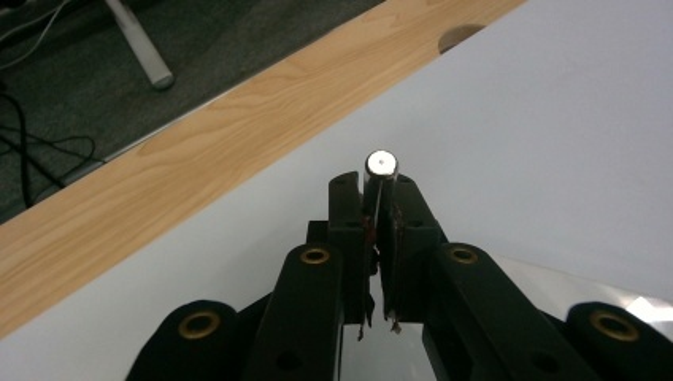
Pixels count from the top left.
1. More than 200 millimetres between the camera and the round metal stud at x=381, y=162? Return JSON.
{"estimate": false}
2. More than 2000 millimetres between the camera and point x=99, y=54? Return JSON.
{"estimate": false}
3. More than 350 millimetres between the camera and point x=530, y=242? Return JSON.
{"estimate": false}
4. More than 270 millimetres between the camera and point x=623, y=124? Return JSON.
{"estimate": false}
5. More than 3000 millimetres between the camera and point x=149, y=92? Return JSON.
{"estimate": false}
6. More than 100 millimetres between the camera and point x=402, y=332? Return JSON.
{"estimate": true}
